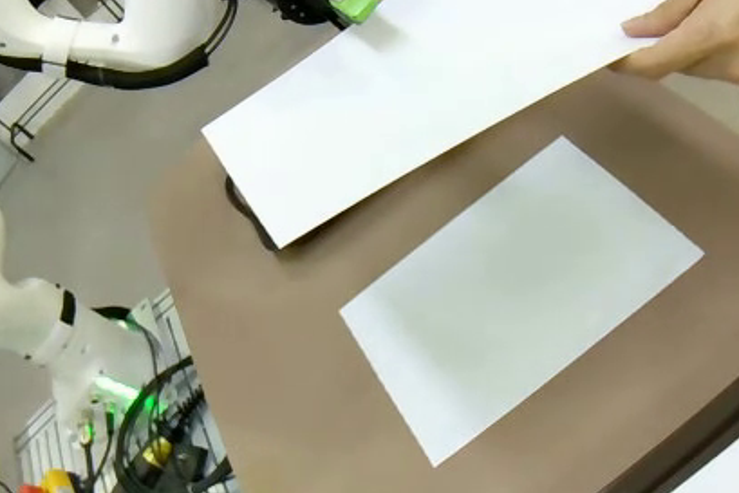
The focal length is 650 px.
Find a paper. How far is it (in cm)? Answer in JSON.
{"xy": [506, 295], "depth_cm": 59.0}
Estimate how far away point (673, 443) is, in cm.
45.8
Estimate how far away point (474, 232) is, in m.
0.639
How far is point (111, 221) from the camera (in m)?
2.680
